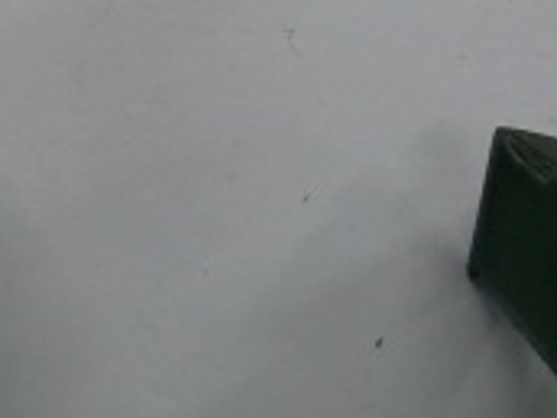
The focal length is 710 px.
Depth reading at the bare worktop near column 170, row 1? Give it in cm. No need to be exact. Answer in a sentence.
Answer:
The bare worktop near column 170, row 1 appears at a camera distance of 12cm.
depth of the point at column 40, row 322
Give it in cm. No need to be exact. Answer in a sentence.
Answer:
The point at column 40, row 322 is at a depth of 10cm.
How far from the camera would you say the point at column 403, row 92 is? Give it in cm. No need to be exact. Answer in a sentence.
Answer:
The image puts the point at column 403, row 92 at a depth of 12cm.
